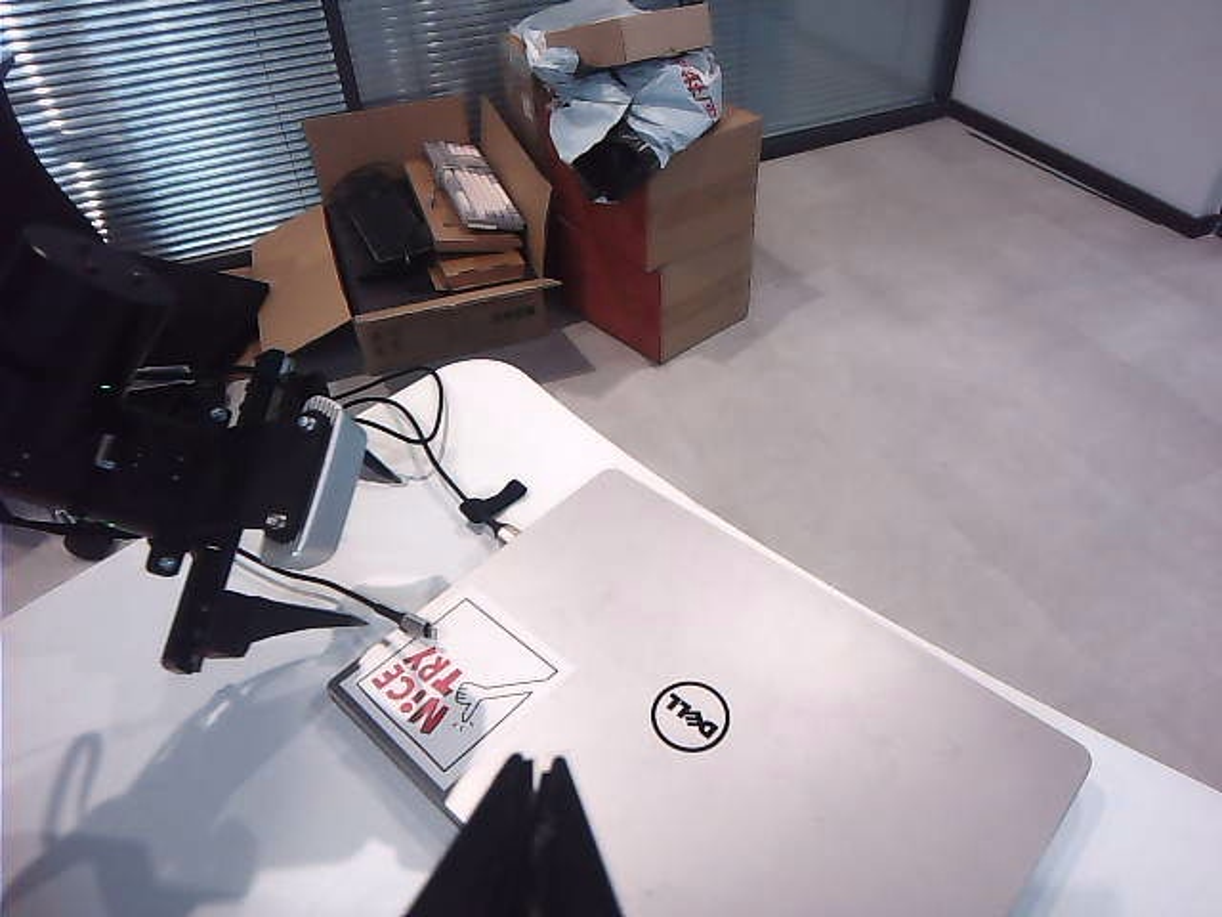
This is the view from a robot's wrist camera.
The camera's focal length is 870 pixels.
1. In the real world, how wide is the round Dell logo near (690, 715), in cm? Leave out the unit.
3.9
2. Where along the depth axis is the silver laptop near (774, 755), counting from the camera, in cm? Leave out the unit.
42.7
